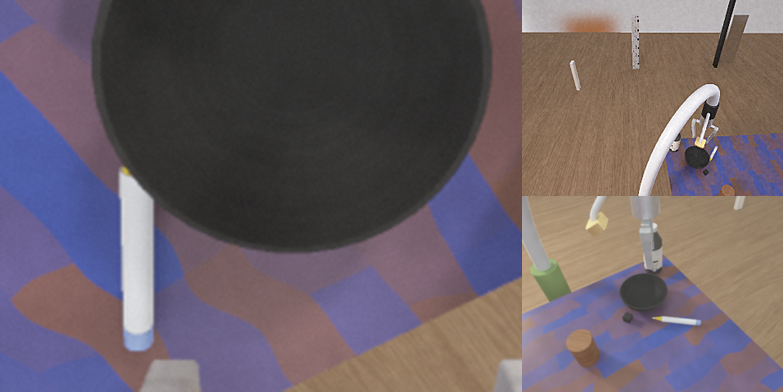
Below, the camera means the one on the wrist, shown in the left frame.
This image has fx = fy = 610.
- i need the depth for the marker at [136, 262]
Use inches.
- The depth is 11.6 inches.
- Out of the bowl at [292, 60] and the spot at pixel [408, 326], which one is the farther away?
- I think the spot at pixel [408, 326].
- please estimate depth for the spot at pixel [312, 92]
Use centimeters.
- It's roughly 25.7 centimeters from the lens.
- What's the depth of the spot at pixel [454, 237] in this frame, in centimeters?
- Estimated at 29.6 centimeters.
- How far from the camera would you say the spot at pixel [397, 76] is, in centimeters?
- Estimated at 24.5 centimeters.
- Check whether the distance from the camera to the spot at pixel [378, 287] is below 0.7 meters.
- yes
